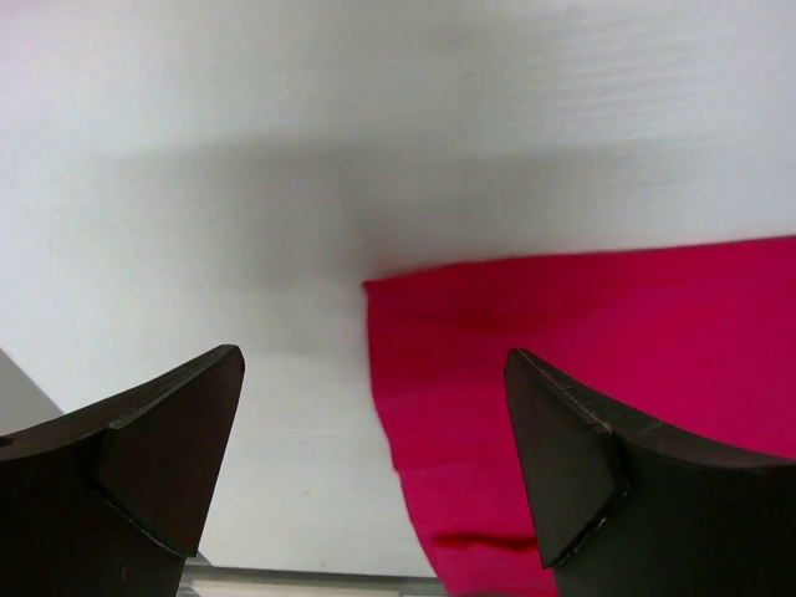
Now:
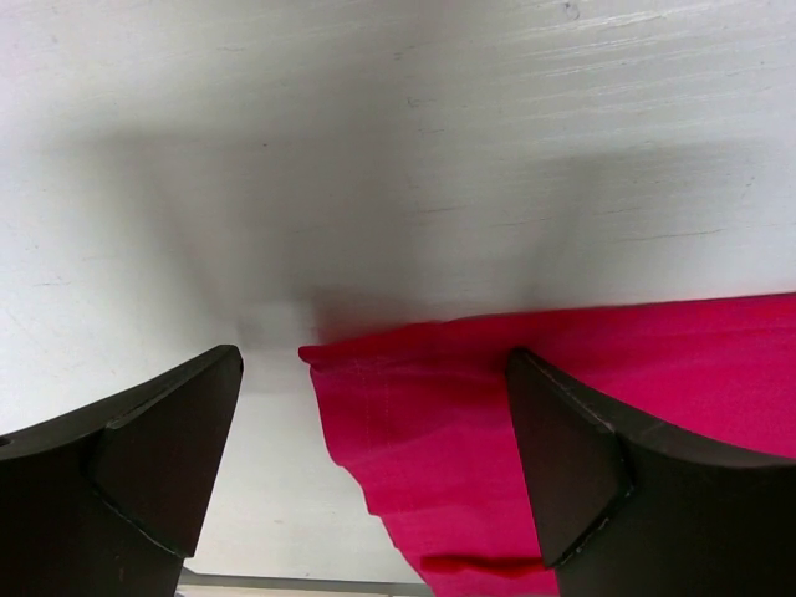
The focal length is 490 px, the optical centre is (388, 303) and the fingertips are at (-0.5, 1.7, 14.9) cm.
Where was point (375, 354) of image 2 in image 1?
[420, 293]
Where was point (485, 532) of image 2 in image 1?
[499, 504]
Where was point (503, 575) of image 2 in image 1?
[512, 550]
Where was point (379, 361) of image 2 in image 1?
[423, 299]
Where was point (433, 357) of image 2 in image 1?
[469, 296]
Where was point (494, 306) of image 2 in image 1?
[525, 247]
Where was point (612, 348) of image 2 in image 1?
[625, 288]
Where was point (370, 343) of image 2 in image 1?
[417, 278]
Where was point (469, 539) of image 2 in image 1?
[483, 512]
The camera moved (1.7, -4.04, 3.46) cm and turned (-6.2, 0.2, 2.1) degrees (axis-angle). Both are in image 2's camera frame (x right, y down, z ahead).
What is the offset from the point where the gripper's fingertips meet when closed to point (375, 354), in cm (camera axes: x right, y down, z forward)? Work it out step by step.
In image 1: (420, 293)
Lens distortion: small
Corrected for the turn = (420, 293) rotated by (6.2, -0.2, -2.1) degrees = (417, 238)
Parallax in y = 238 - 354 = -116 px
Pixels from centre = 238 - 303 = -65 px
Depth = (focal length * move down - pixels from centre * move ahead) / parallax = (490 * (-4.04) - (-65) * 3.46) / (-116) = (-1979.6 - (-224.9)) / (-116) = -1754.7 / (-116) = 15.1 cm
Right of the camera = (x - centre x) * depth / focal length = (375 - 388) * 15.1 / 490 = -0.4 cm
Down from the camera = (y - centre y) * depth / focal length = (354 - 303) * 15.1 / 490 = 1.6 cm
From the fingertips = (right, down, depth) - fingertips = (-0.4, 1.6, 15.1) - (-0.5, 1.7, 14.9) = (0.1, -0.1, 0.2) cm
If I closed now, would that point be between the fingertips? yes
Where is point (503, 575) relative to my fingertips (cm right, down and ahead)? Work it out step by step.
In image 1: (512, 550)
Lens distortion: small
Corrected for the turn = (512, 550) rotated by (6.2, -0.2, -2.1) degrees = (512, 482)
Parallax in y = 482 - 575 = -93 px
Pixels from centre = 482 - 303 = 179 px
Depth = (focal length * move down - pixels from centre * move ahead) / parallax = (490 * (-4.04) - 179 * 3.46) / (-93) = (-1979.6 - 619.34) / (-93) = -2598.94 / (-93) = 27.9 cm
Right of the camera ~ 6.6 cm
Down from the camera ~ 15.6 cm
From the fingertips = (right, down, depth) - fingertips = (6.6, 15.6, 27.9) - (-0.5, 1.7, 14.9) = (7.1, 13.9, 13.0) cm
If I closed now, would that point be between the fingertips? no
